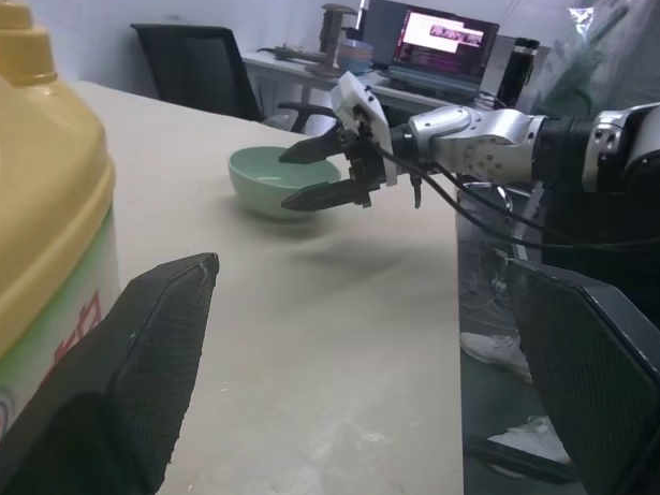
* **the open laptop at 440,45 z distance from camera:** 1410 millimeters
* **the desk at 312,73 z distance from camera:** 1272 millimeters
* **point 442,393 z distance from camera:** 315 millimeters
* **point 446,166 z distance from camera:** 411 millimeters
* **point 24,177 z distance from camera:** 116 millimeters
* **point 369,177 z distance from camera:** 402 millimeters
